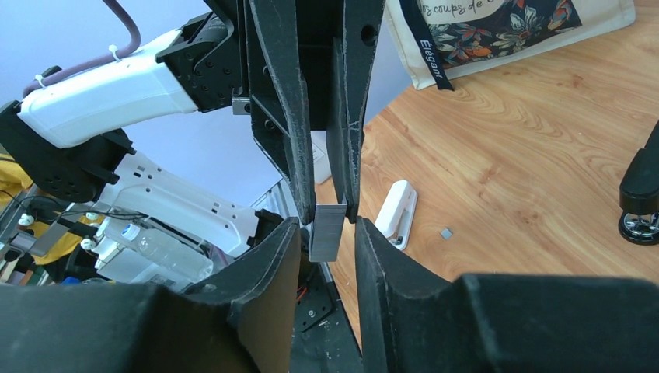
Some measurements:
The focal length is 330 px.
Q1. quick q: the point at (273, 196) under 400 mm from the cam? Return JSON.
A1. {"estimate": false}

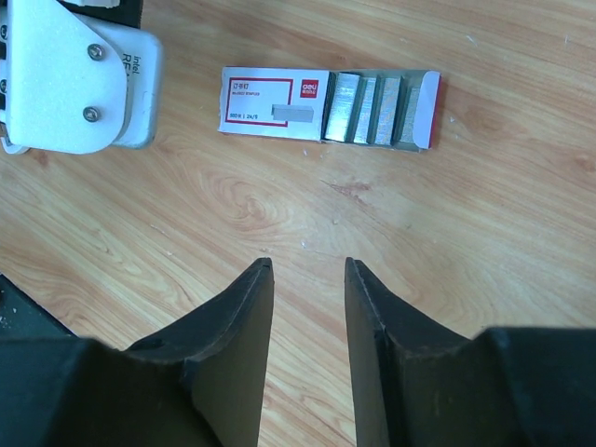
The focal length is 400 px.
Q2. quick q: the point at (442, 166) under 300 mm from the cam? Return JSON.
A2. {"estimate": true}

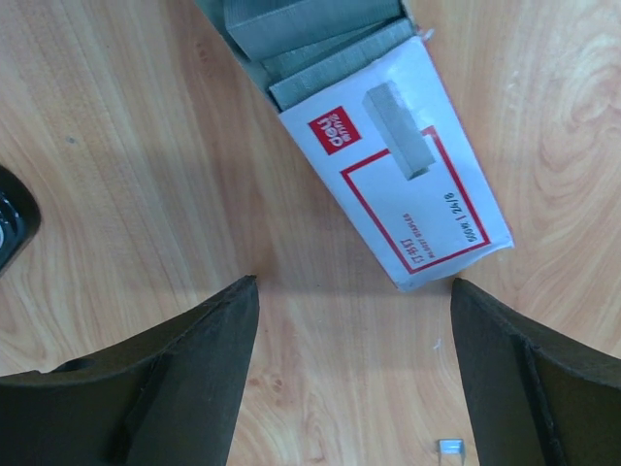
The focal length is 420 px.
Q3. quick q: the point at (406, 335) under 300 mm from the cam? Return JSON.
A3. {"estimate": true}

